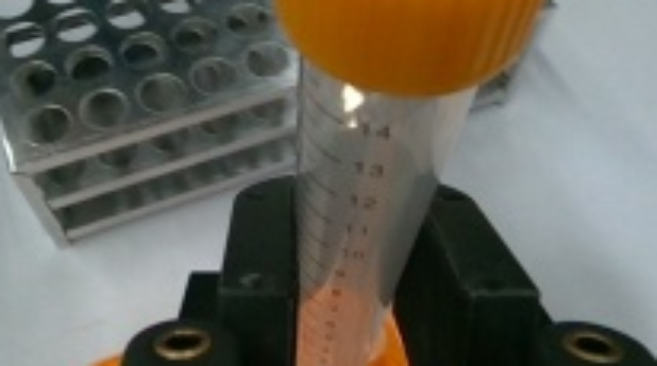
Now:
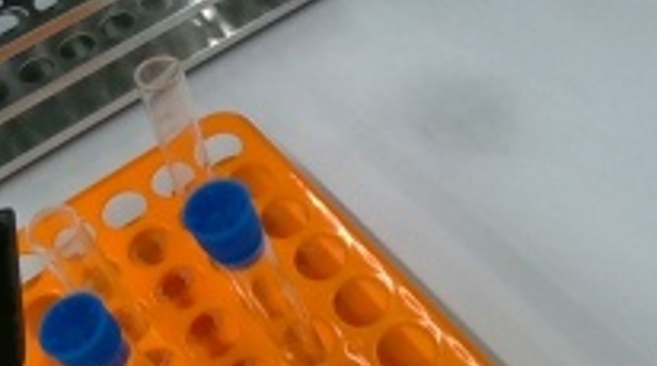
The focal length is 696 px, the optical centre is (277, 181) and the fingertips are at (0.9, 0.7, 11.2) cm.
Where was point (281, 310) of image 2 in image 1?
out of view
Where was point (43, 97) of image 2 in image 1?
[170, 168]
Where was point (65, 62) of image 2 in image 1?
[204, 136]
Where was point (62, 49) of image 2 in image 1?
[203, 118]
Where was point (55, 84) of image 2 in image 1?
[188, 159]
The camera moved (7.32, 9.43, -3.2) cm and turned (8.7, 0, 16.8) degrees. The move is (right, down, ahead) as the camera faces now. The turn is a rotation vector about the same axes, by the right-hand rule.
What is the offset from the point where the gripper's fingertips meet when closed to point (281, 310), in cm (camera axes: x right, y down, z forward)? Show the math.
Match in image 1: out of view, so can't triangulate
Estimated depth ≈ 20.5 cm
Right of the camera = (x − centre x) × depth / focal length = (281 − 277) × 20.5 / 696 = 0.1 cm
Down from the camera = (y − centre y) × depth / focal length = (310 − 181) × 20.5 / 696 = 3.8 cm
From the fingertips = (right, down, depth) − fingertips = (0.1, 3.8, 20.5) − (0.9, 0.7, 11.2) = (-0.8, 3.1, 9.3) cm
Is that point where the fingertips would close? no
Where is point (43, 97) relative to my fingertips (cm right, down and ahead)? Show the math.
Match in image 1: (170, 168)
Lens distortion: small
Without the rotation = (170, 168) rotated by (-8.7, 0, -16.8) degrees = (185, 305)
Parallax in y = 305 − 97 = 208 px
Pixels from centre = 305 − 181 = 124 px
Depth = (focal length × move down − pixels from centre × move ahead) / parallax = (696 × 9.43 − 124 × (-3.2)) / 208 = (6563.28 − (-396.8)) / 208 = 6960.08 / 208 = 33.5 cm
Right of the camera = (x − centre x) × depth / focal length = (43 − 277) × 33.5 / 696 = -11.3 cm
Down from the camera = (y − centre y) × depth / focal length = (97 − 181) × 33.5 / 696 = -4.0 cm
From the fingertips = (right, down, depth) − fingertips = (-11.3, -4.0, 33.5) − (0.9, 0.7, 11.2) = (-12.2, -4.7, 22.3) cm
Is that point where the fingertips would close? no
